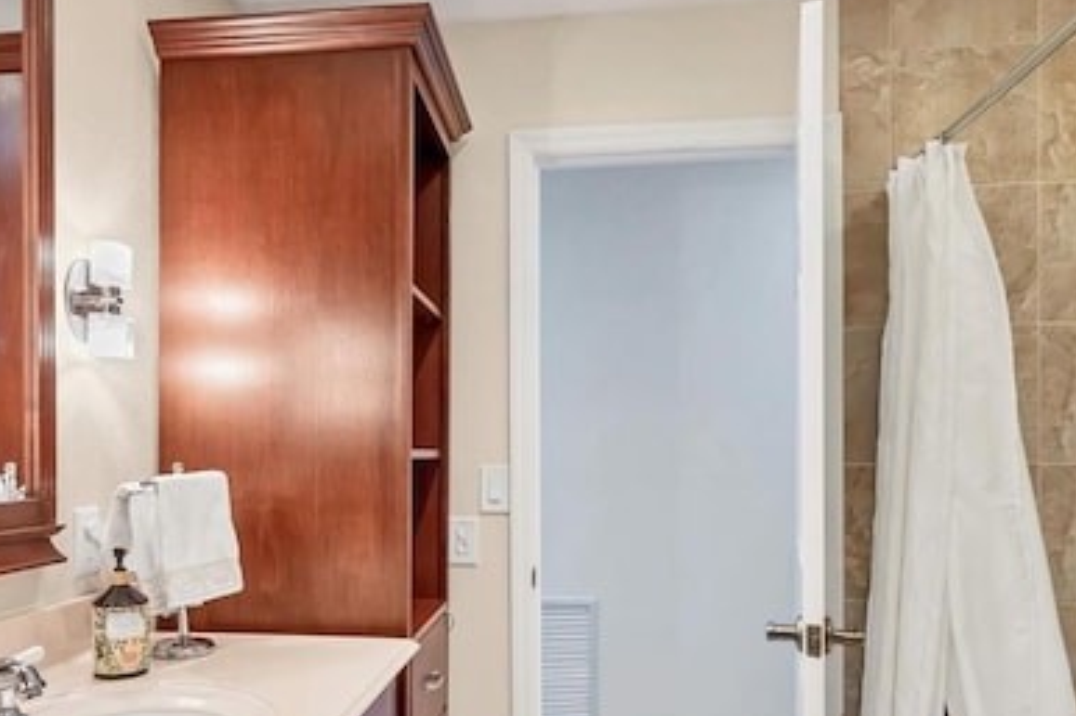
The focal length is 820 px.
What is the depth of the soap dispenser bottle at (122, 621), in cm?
137.7
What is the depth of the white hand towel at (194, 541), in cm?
151.3
